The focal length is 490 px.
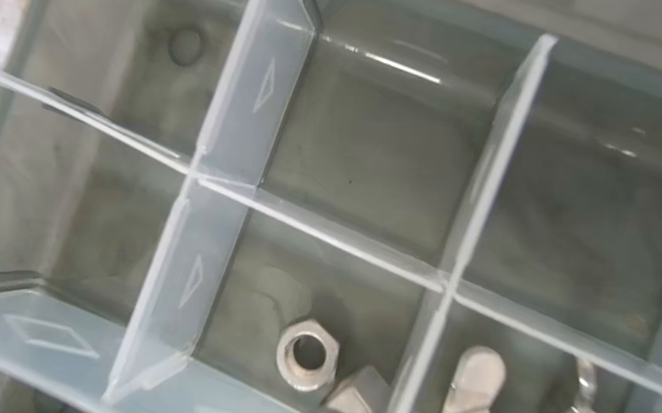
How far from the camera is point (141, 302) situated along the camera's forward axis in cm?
12.9

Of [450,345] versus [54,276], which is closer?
[450,345]

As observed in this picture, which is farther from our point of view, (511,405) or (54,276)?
(54,276)

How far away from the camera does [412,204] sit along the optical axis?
17.5 cm

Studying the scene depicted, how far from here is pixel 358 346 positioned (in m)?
0.18

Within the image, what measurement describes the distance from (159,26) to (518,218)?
5.96 inches

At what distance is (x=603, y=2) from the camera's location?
0.565ft

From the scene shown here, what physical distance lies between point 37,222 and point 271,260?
8.9 cm

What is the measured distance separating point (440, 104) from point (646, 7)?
0.08 metres

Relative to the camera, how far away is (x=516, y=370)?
16.7 cm

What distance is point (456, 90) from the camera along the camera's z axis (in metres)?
0.17

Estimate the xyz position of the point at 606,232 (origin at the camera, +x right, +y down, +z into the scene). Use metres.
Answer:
(0.092, 0.008, 0.167)

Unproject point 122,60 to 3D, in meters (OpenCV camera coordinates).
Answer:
(-0.082, -0.053, 0.192)

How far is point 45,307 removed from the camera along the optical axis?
0.587ft

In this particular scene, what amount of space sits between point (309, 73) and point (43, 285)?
0.13 meters

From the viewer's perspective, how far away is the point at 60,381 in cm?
13.3

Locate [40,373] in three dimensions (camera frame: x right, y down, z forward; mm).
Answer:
(-80, 43, 135)

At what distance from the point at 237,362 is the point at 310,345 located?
2.8cm

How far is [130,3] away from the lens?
18.6cm

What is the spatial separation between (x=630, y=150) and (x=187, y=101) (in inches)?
6.24
